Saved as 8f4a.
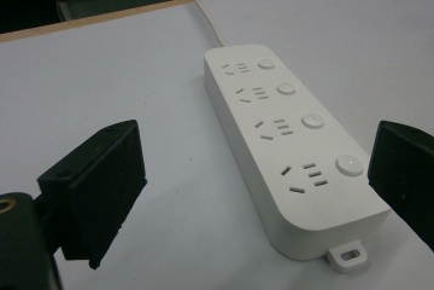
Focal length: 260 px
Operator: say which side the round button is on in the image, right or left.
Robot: right
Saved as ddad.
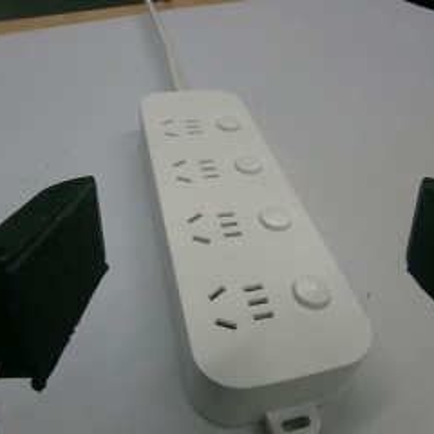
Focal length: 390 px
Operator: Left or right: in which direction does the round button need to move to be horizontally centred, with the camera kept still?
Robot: left
